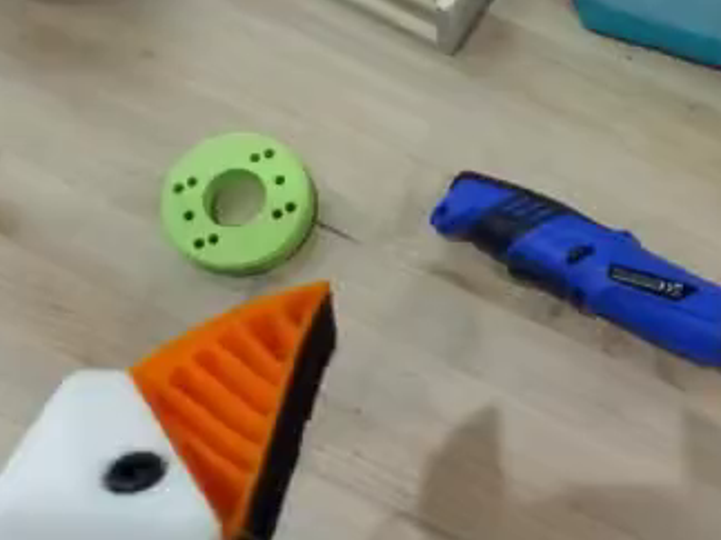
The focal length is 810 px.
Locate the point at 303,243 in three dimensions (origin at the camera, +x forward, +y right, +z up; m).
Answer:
(0.519, -0.034, 0.017)

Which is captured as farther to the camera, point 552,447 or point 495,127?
point 495,127

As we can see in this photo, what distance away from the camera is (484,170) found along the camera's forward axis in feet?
1.692

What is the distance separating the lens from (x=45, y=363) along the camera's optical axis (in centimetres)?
52.1

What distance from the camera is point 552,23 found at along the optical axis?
537mm

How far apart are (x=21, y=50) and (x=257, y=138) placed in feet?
0.598

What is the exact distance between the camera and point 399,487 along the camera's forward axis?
472mm

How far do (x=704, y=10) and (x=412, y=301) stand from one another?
257mm

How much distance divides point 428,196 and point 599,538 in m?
0.230

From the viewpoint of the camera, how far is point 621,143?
0.508m

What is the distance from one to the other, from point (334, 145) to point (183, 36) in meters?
0.131

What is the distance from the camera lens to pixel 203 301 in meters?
0.517

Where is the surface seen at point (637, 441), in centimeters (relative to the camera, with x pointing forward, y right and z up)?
(45.8, 16.1, -10.1)

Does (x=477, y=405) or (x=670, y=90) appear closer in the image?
(x=477, y=405)

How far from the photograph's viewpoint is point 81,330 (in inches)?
20.61

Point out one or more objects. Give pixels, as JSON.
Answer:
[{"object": "blue screwdriver", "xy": [588, 270]}]

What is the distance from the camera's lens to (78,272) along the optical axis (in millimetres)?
533
